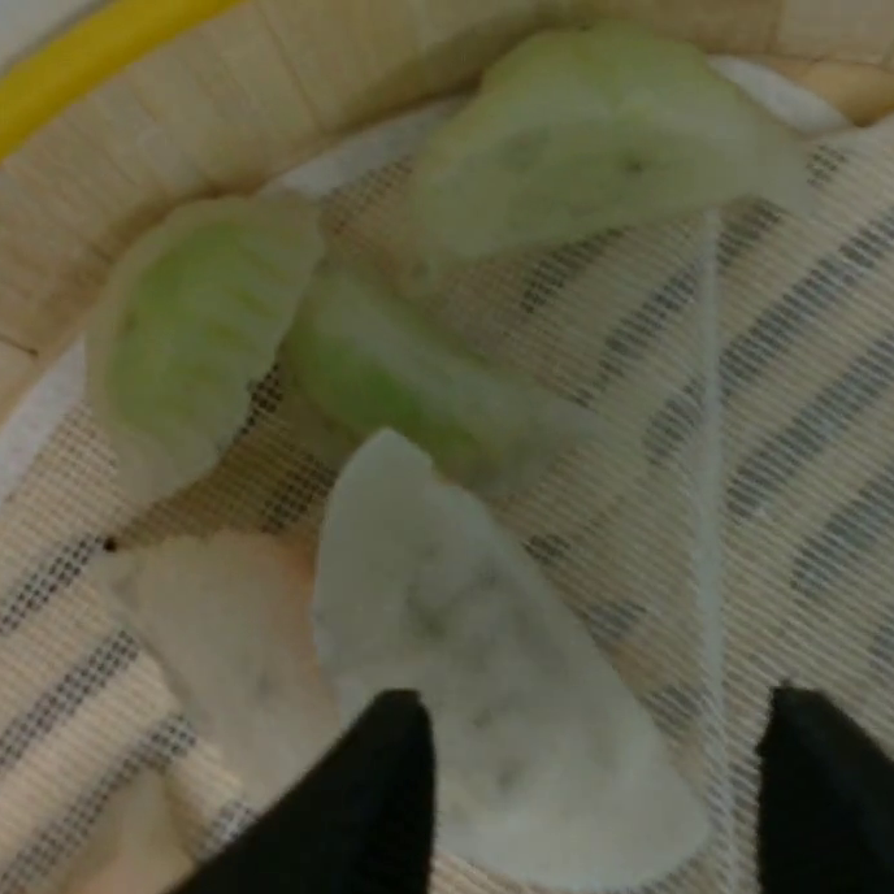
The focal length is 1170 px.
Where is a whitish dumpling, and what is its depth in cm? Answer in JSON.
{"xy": [567, 801], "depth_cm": 14.1}
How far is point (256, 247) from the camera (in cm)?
13.9
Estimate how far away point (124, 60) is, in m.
0.125
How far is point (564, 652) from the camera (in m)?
0.143
